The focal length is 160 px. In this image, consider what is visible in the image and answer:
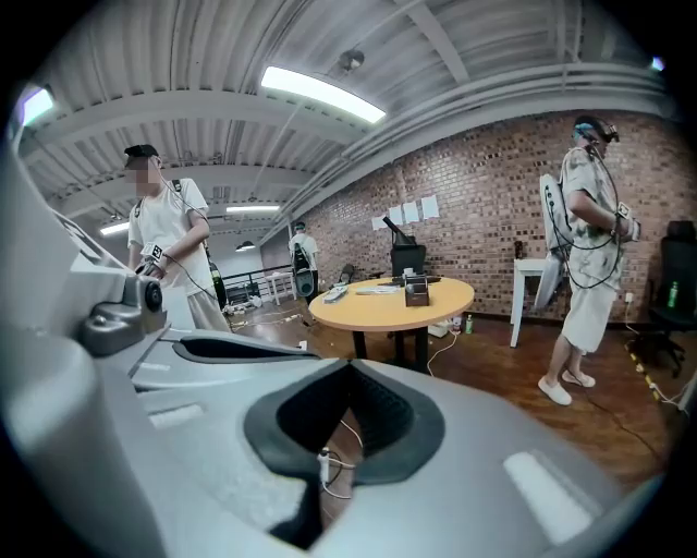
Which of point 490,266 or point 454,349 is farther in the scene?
point 490,266

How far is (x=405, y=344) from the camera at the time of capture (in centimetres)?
163.1

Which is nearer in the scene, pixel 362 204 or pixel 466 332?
pixel 466 332

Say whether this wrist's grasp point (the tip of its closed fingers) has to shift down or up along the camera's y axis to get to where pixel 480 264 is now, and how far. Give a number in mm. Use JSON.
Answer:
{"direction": "up", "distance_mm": 202}

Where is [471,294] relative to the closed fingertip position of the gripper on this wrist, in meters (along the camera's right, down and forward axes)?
(0.596, 0.037, 0.593)

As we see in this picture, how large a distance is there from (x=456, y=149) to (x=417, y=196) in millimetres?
835

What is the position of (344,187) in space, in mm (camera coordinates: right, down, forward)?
(-123, -1821, 3149)

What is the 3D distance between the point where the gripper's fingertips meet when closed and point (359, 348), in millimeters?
1111

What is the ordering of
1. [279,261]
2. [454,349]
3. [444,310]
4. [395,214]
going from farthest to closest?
[279,261] → [395,214] → [454,349] → [444,310]

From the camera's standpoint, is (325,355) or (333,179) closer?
(325,355)

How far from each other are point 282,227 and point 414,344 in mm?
4915

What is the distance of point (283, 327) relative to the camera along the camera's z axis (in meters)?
2.573

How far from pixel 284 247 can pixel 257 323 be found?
254.3 centimetres

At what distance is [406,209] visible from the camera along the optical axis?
232.2 centimetres

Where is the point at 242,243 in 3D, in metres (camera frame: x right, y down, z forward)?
(-3.442, -1.043, 4.632)

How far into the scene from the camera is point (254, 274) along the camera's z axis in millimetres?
4664

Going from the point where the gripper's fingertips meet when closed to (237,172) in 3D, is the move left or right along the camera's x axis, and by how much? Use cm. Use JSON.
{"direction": "left", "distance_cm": 207.1}

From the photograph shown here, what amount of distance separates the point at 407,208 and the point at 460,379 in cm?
223.4

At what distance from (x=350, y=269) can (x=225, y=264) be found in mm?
3992

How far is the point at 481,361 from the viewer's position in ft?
3.661

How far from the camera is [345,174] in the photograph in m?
3.027

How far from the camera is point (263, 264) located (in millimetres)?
5040

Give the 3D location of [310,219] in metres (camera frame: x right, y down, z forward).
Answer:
(-1.071, -1.532, 4.239)

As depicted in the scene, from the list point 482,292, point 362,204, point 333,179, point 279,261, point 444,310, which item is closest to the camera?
point 444,310

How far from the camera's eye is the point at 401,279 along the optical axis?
1.289m

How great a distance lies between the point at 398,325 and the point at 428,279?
66.5cm

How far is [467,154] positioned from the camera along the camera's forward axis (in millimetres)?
1501
